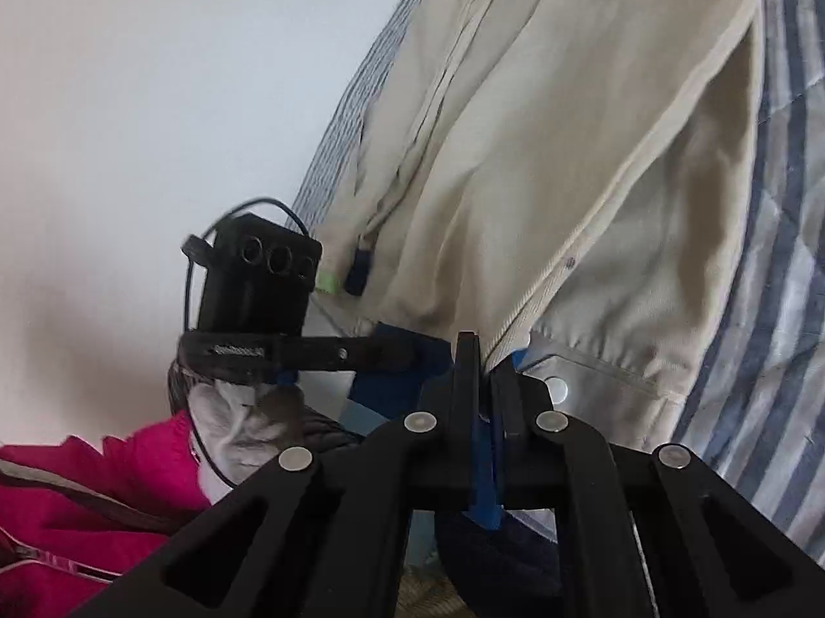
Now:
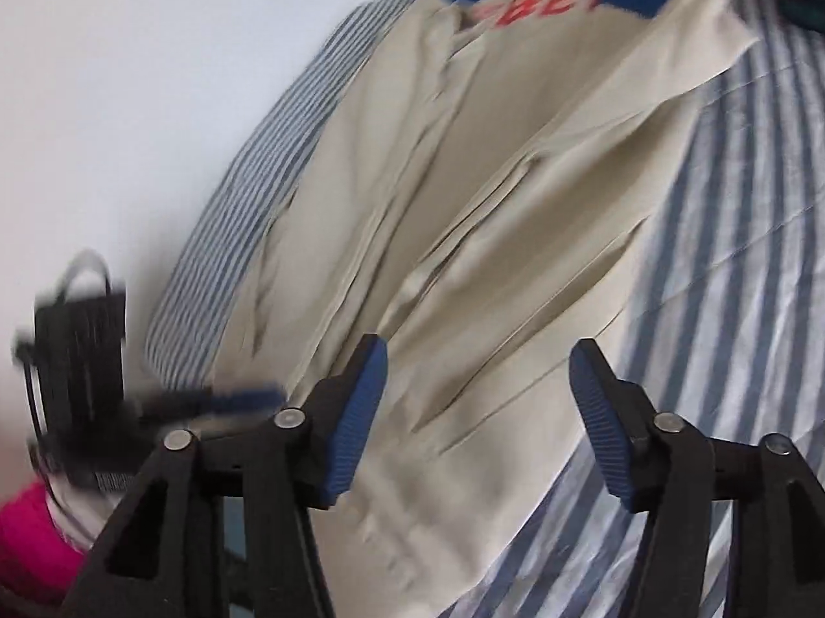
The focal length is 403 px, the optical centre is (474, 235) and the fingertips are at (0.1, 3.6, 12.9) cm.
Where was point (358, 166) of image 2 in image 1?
[423, 57]
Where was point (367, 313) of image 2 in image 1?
[434, 138]
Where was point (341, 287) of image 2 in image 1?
[413, 131]
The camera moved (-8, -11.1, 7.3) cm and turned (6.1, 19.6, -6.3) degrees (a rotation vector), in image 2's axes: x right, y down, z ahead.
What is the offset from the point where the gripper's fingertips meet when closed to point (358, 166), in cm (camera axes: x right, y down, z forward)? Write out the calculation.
In image 1: (423, 57)
Lens distortion: too large to triangulate
Depth ≈ 32.9 cm
Right of the camera ≈ -9.8 cm
Down from the camera ≈ -5.9 cm
From the fingertips = (right, down, depth) - fingertips = (-9.8, -5.9, 32.9) - (0.1, 3.6, 12.9) = (-9.9, -9.5, 20.0) cm
Would closing now pinch that exact spot? no
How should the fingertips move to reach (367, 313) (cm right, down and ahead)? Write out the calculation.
In image 1: (434, 138)
Lens distortion: small
Without the rotation = (434, 138) rotated by (-6.1, -19.6, 6.3) degrees = (296, 164)
Shift in y = 164 - 313 = -149 px
Pixels from centre = 164 - 235 = -71 px
Depth = (focal length · move down - pixels from centre · move ahead) / shift = (403 · (-11.1) - (-71) · 7.3) / (-149) = (-4473.3 - (-518.3)) / (-149) = -3955 / (-149) = 26.5 cm
Right of the camera ≈ -7.3 cm
Down from the camera ≈ 5.3 cm
From the fingertips = (right, down, depth) - fingertips = (-7.3, 5.3, 26.5) - (0.1, 3.6, 12.9) = (-7.4, 1.7, 13.6) cm
Would closing now pinch that exact spot? no
